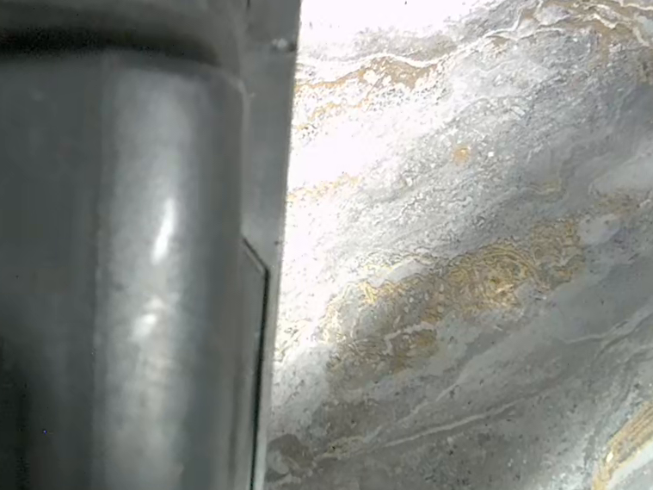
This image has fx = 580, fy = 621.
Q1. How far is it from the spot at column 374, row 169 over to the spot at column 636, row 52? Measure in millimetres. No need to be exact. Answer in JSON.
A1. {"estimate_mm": 111}

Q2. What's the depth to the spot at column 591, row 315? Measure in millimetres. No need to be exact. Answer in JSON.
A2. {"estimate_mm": 293}

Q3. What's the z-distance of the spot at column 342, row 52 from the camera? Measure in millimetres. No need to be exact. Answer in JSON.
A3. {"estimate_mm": 259}

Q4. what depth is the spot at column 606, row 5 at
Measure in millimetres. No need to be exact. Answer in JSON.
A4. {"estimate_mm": 284}

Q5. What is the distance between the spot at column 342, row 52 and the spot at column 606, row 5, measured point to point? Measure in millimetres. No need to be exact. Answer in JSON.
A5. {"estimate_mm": 105}

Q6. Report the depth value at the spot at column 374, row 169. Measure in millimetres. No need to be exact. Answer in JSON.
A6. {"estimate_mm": 266}

